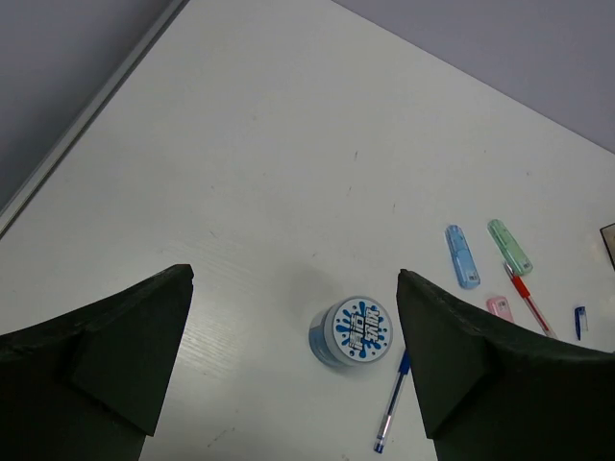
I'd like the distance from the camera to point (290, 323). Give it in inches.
15.9 in
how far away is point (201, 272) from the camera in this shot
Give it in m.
0.396 m
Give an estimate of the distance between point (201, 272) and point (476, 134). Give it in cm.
46.5 cm
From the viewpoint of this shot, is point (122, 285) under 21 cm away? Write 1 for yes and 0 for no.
0
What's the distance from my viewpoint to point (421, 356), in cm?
11.5 cm
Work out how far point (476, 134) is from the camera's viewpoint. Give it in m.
0.588 m
